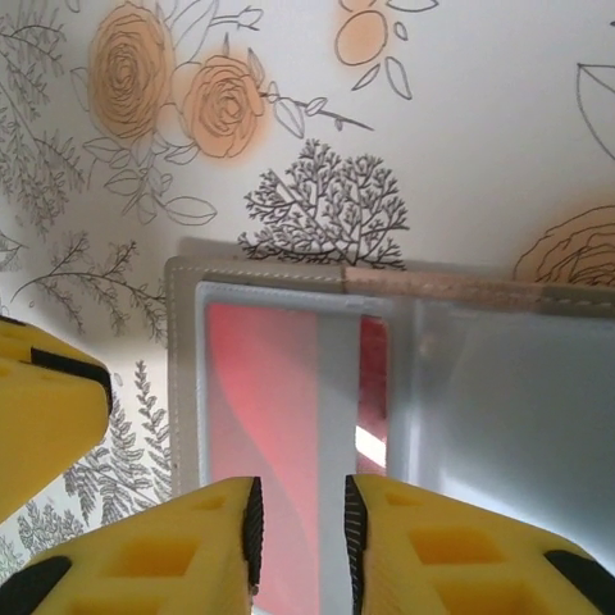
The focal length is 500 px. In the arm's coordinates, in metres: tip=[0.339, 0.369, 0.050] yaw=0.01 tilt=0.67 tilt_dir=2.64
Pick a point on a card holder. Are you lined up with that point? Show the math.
Card holder: at (541, 404)
Where the gripper would land if lowered vertically: (368, 449)
Gap right in the image ≈ 0.035 m
Gap up in the image ≈ 0.015 m
Image right, in the arm's axes = (cos(yaw), sin(yaw)) = (cos(0.01), sin(0.01)) = (1.000, 0.010)
Image up, in the arm's axes = (-sin(yaw), cos(yaw)) = (-0.010, 1.000)
Move = gap right * image right + gap up * image up = 0.035 * (1.000, 0.010) + 0.015 * (-0.010, 1.000) = (0.035, 0.015) m
Goal = tip + move = (0.339, 0.369) + (0.035, 0.015) = (0.374, 0.384) m
Distance to move = sqrt(0.035^2 + 0.015^2) = 0.038 m
Lined up (within 0.02 m)? 0.038 >= 0.02, so no
